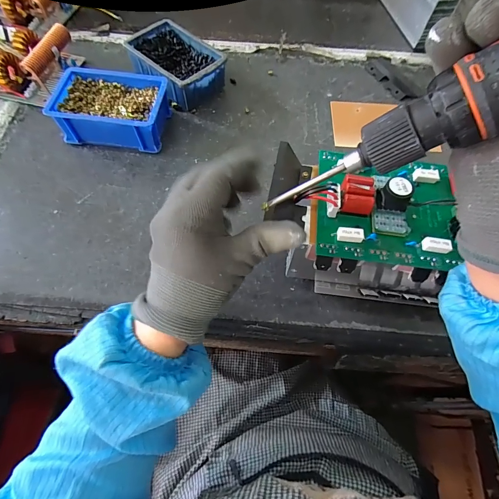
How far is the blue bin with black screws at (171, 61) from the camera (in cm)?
50.8
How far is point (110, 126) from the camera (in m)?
0.426
